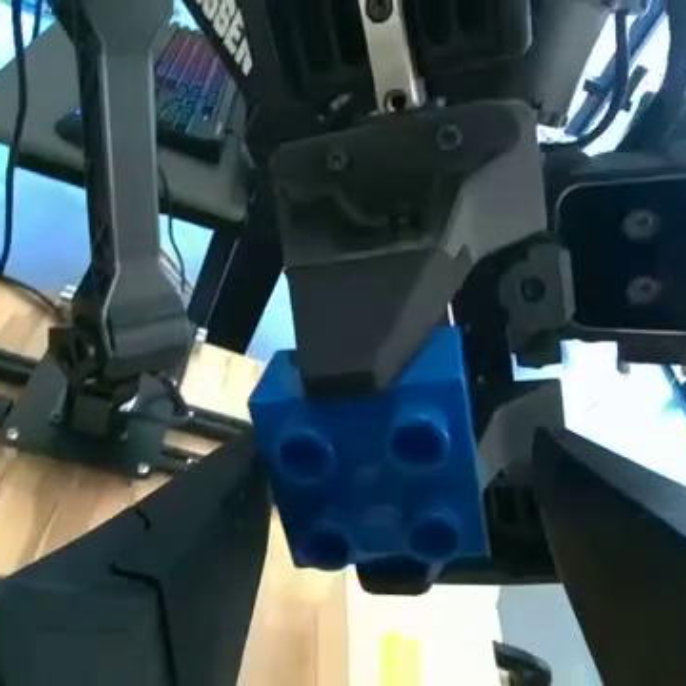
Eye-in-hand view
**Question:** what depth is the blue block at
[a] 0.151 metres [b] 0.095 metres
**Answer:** [b]

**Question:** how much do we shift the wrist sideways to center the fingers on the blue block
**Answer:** Left: 0.008 metres.

